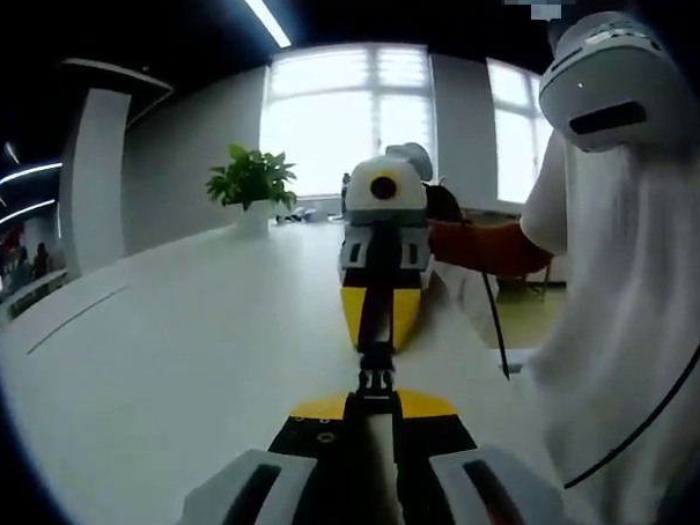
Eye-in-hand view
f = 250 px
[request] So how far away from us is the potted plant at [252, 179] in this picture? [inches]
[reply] 32.3 in
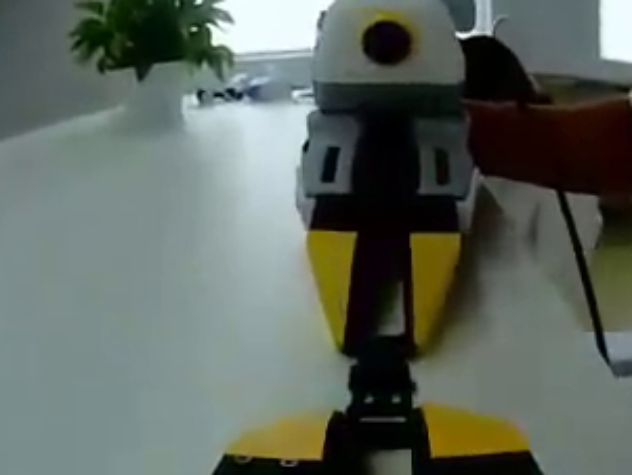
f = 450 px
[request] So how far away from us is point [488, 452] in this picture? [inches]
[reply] 3.2 in
